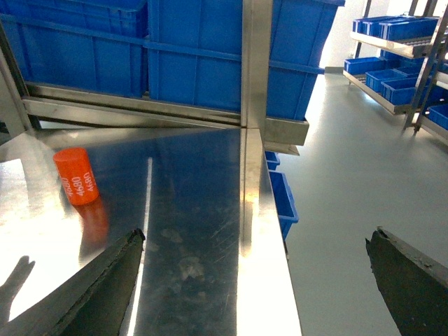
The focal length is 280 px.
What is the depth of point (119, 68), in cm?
81.1
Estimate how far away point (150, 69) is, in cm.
75.7
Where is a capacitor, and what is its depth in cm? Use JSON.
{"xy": [75, 177], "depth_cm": 43.0}
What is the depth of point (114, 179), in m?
0.526
